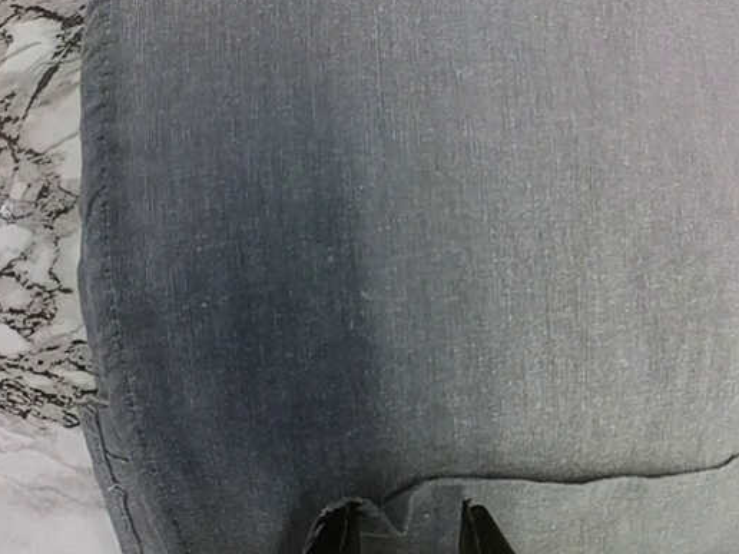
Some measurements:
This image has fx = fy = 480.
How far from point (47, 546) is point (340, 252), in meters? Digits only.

0.12

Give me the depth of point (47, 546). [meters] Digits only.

0.10

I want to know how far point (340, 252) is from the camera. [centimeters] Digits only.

10

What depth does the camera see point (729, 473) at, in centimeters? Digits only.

11

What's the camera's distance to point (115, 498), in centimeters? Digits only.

10

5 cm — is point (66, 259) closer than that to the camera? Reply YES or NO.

NO

